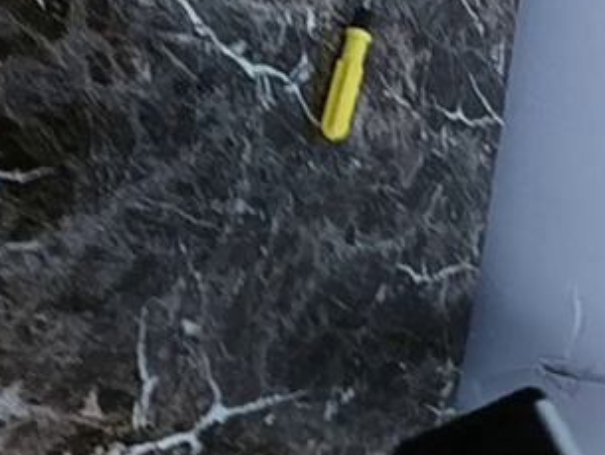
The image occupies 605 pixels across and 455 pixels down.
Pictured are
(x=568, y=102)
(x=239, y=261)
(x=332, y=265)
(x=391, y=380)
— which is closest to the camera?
(x=239, y=261)

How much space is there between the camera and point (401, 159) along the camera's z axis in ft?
1.901

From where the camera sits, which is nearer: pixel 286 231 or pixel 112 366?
pixel 112 366

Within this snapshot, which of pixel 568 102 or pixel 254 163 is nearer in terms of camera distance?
pixel 254 163

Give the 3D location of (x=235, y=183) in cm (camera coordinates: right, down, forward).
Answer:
(-4.1, -2.7, 41.7)

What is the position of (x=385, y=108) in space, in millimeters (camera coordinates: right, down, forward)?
(67, -97, 549)

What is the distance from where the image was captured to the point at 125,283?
35.5cm

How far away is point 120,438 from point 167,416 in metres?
0.037

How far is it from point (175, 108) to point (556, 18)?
636mm

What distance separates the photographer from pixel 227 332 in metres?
0.426

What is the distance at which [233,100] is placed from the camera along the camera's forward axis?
0.403 metres

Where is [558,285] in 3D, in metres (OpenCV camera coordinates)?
(0.308, 0.070, 0.779)

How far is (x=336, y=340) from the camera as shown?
0.530 metres

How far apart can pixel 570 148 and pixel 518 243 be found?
0.135 meters

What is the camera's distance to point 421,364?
2.185 feet

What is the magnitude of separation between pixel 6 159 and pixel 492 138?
1.905 ft

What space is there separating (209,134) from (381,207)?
0.693 feet

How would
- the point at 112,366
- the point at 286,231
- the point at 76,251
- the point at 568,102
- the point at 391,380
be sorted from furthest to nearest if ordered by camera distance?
the point at 568,102 → the point at 391,380 → the point at 286,231 → the point at 112,366 → the point at 76,251

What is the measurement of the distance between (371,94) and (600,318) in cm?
42.3

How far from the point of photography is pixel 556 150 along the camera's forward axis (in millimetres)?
798

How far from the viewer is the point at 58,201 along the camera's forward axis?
31.5 cm

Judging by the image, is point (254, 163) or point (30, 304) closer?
point (30, 304)

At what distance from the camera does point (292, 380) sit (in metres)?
0.491
